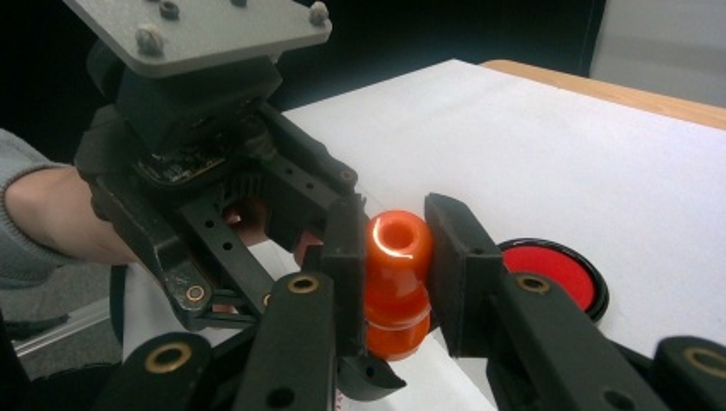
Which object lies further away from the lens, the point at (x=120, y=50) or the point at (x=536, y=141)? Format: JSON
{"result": "point at (x=536, y=141)"}

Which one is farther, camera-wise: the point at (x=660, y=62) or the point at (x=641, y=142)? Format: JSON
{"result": "point at (x=660, y=62)"}

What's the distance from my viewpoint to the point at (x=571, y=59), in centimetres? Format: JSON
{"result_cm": 130.6}

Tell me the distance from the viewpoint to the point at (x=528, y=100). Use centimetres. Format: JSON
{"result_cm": 43.5}

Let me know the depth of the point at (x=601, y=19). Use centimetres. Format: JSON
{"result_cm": 146.9}

